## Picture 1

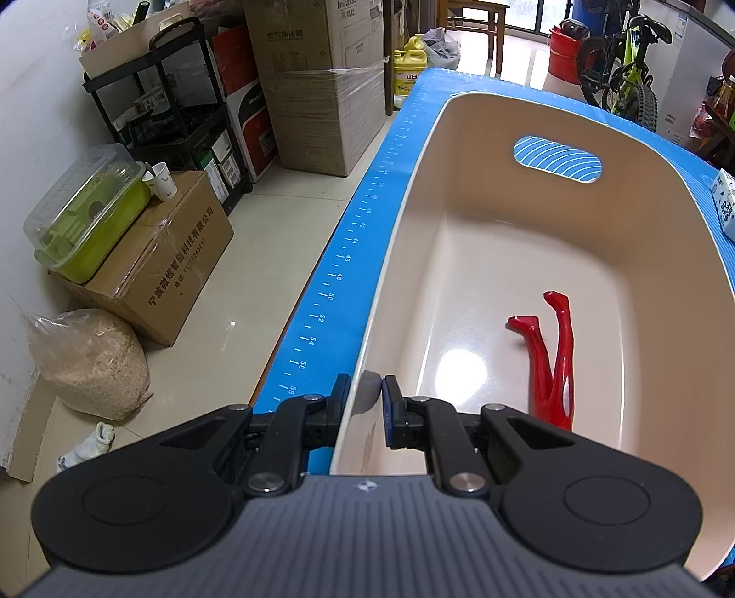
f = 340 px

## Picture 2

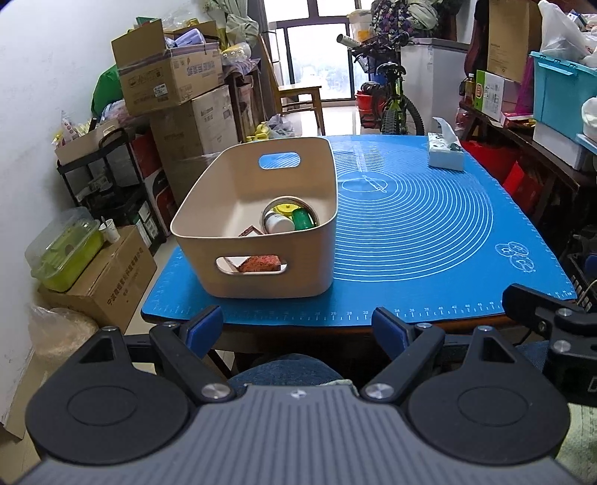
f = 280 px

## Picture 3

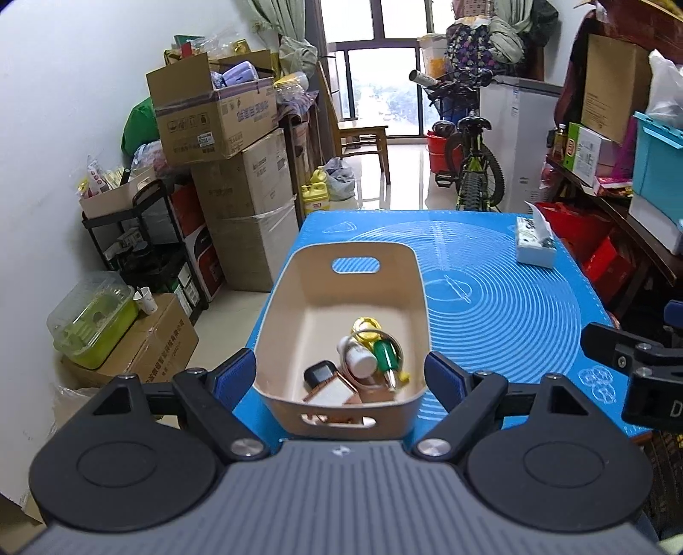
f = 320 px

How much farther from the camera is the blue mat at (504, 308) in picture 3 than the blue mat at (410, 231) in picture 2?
3.7 inches
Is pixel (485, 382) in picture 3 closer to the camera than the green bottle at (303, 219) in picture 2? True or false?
true
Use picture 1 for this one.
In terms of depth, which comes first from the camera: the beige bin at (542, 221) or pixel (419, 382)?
pixel (419, 382)
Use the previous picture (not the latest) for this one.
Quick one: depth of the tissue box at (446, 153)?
22.5 inches
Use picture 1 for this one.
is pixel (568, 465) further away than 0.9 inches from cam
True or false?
true
